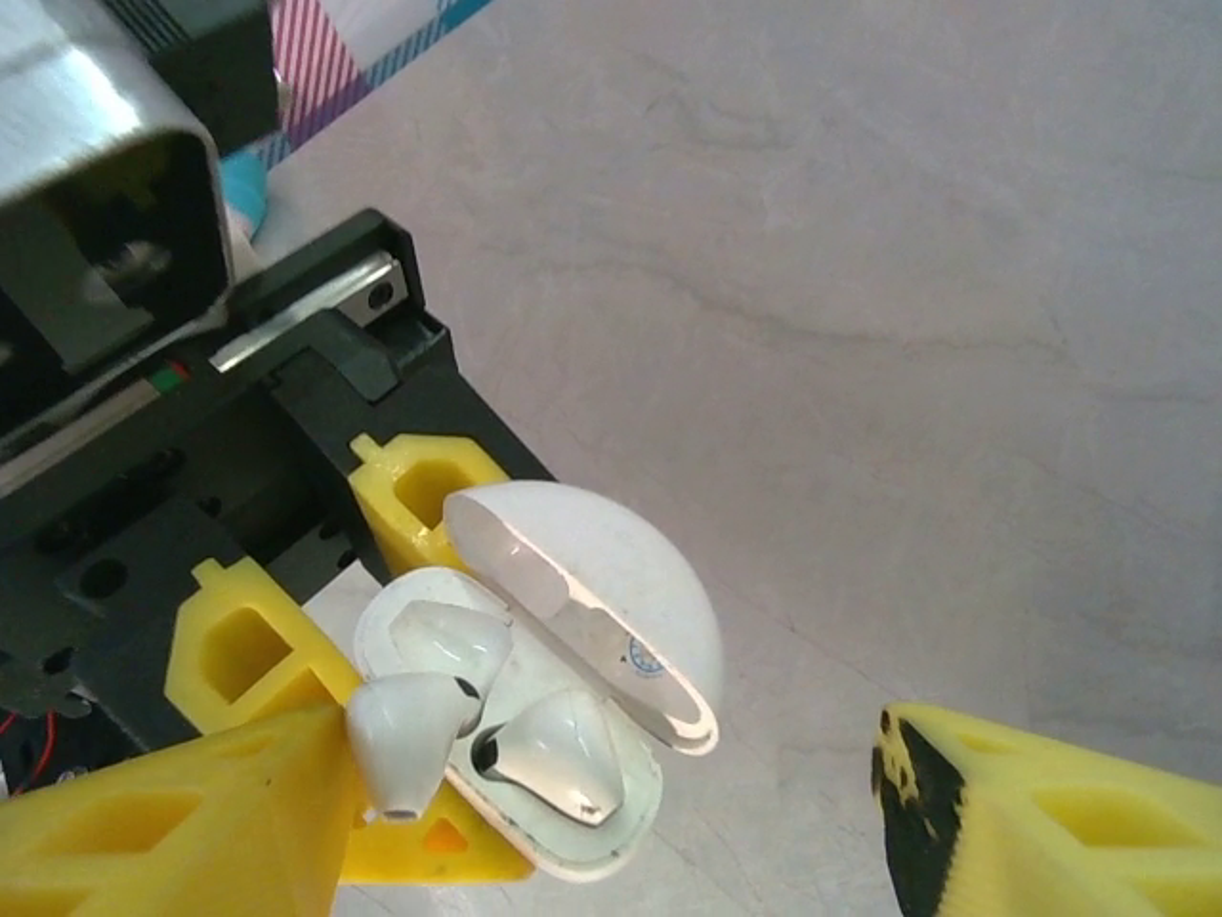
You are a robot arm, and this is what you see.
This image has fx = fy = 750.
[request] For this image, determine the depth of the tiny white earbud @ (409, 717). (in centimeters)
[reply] 9 cm
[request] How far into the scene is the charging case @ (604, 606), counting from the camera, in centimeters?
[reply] 9 cm
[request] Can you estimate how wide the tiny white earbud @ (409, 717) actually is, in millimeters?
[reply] 14 mm
